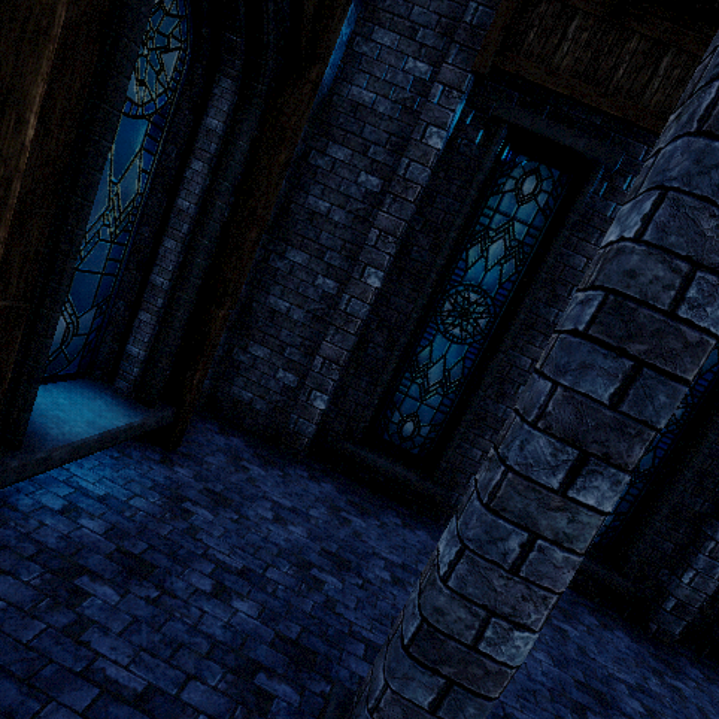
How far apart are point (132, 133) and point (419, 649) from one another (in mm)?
4564

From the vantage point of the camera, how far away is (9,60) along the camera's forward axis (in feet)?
8.26

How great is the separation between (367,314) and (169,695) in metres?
5.13

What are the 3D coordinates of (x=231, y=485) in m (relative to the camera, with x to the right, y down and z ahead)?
(-1.54, 1.53, 5.63)

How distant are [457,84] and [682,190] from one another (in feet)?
17.8

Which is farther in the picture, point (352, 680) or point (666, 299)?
point (352, 680)

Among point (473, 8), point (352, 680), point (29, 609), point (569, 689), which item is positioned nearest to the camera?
point (29, 609)

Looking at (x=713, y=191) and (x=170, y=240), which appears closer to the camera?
(x=713, y=191)

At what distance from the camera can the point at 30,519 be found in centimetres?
375

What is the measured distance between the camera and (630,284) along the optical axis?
1.87 m

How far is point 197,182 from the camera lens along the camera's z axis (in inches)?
188

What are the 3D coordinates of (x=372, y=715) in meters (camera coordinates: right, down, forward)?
(0.06, 1.75, 2.21)

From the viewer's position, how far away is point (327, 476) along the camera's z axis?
23.2 feet

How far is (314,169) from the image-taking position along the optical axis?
6.90 meters

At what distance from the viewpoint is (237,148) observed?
4.81 m

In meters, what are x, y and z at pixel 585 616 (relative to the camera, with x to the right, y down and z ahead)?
(3.10, 3.55, 6.29)

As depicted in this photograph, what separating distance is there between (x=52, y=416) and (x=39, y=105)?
2.64m

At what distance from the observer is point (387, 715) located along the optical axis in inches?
85.3

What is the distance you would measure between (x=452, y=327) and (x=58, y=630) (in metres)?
5.82

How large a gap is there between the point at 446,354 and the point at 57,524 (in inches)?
208

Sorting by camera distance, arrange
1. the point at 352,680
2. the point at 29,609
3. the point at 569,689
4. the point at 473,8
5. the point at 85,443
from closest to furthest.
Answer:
the point at 29,609 → the point at 352,680 → the point at 85,443 → the point at 569,689 → the point at 473,8

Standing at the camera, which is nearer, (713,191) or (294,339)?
(713,191)

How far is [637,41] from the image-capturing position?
610 centimetres
